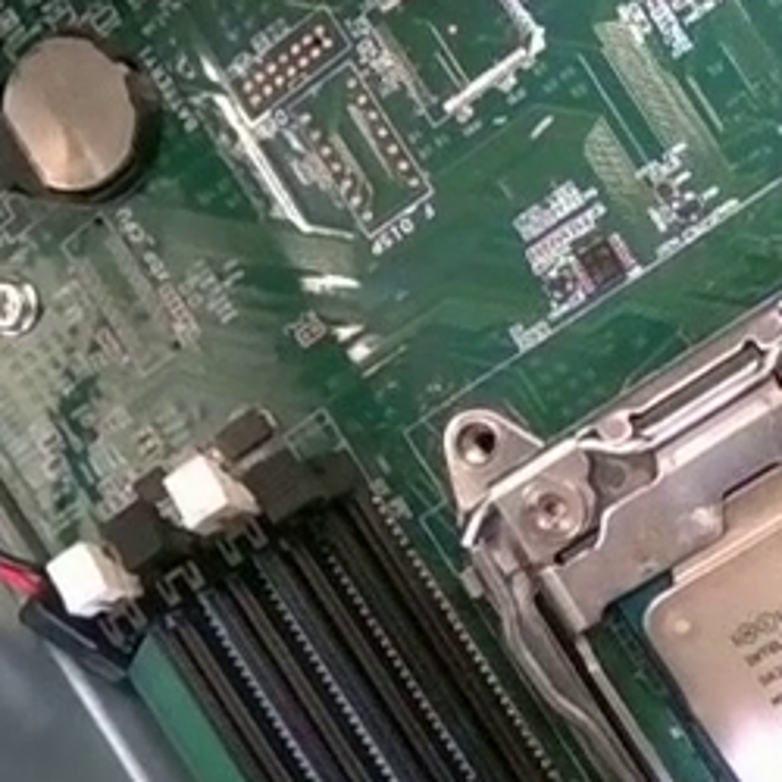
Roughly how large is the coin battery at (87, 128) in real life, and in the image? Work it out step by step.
Real size ~ 2.0 cm
Opposite edges: (36, 46), (117, 176)
Apparent size = sqrt((117 - 36)**2 + (176 - 46)**2) = 153 px
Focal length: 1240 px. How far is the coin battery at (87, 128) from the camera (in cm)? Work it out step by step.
Distance from the camera = focal length * real size / apparent size = 1240 * 2.0 / 153 = 16.2 cm
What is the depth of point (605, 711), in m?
0.162
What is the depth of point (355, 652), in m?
0.167
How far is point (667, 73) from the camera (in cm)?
15.1
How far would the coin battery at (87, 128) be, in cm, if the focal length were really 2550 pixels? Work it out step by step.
Distance from the camera = focal length * real size / apparent size = 2550 * 2.0 / 153 = 33.3 cm
